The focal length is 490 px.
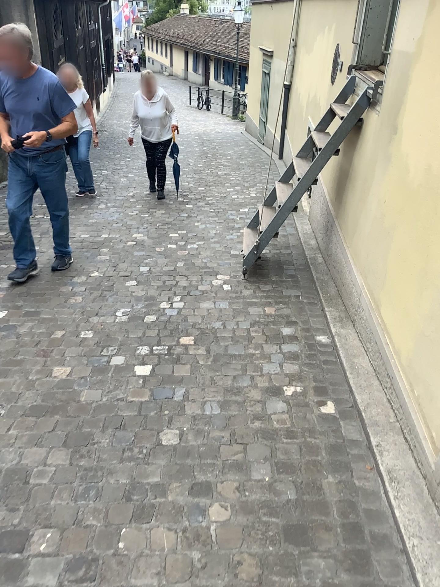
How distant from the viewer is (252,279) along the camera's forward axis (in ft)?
12.2

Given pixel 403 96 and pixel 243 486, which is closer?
pixel 243 486

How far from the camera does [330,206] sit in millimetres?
3990

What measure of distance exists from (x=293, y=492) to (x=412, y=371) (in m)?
0.71

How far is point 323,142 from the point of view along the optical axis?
3.35 meters

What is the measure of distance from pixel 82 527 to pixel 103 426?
52 cm

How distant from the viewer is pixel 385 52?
2.75 meters

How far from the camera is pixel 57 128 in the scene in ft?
11.0

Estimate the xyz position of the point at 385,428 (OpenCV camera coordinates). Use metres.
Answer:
(0.69, 0.59, 2.04)

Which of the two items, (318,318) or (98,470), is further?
(318,318)

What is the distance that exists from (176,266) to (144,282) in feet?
1.35

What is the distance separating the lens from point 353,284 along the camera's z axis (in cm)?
304

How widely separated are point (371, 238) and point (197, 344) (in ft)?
3.77

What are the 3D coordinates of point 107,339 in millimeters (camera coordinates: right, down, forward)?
(-651, 305, 2863)

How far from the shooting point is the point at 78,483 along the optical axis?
5.95 ft

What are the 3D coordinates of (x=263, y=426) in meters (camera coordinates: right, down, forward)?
(0.19, 0.61, 2.14)

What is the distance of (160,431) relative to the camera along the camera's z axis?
211 centimetres

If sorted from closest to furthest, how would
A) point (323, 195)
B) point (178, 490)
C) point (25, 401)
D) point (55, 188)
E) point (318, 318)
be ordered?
point (178, 490)
point (25, 401)
point (318, 318)
point (55, 188)
point (323, 195)

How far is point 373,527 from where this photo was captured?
1.65 m

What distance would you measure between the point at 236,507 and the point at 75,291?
2.21 metres

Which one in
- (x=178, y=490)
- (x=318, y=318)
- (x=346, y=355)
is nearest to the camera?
(x=178, y=490)

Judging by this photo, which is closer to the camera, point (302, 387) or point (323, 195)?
point (302, 387)

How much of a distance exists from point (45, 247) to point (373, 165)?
2815 mm
